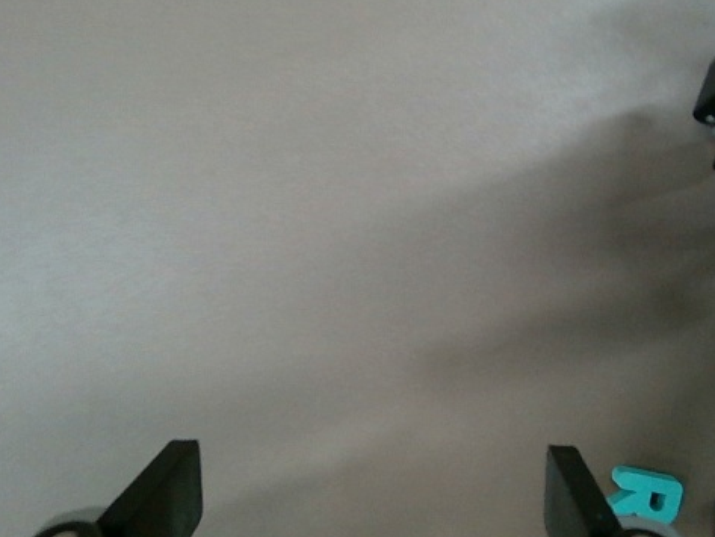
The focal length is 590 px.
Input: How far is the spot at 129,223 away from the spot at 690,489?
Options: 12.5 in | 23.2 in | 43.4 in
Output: 12.5 in
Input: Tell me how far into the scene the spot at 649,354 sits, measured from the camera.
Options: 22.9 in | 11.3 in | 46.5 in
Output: 11.3 in
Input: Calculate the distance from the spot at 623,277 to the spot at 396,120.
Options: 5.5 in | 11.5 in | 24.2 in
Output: 5.5 in
